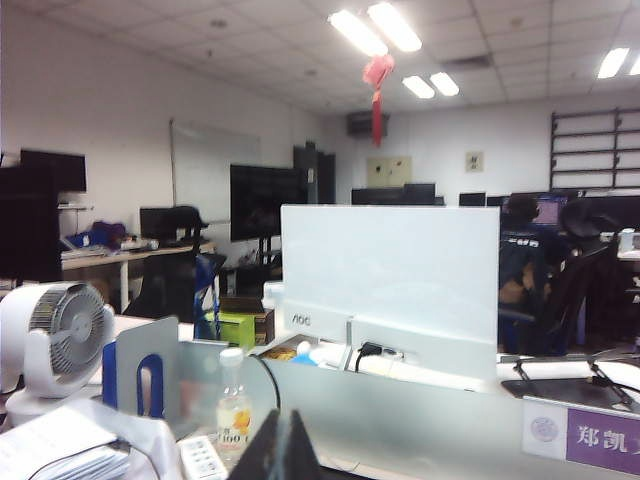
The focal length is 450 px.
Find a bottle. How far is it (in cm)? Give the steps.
Location: (234, 405)
Endpoints: (217, 408), (250, 408)
Size in pixels = 250 - 217 = 33 px
Actual size ~ 5.9 cm
Depth = focal length * actual size / size in pixels = 450 * 5.9 / 33 = 80.5 cm
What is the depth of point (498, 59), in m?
5.19
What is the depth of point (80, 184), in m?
3.99
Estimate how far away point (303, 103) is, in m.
6.57
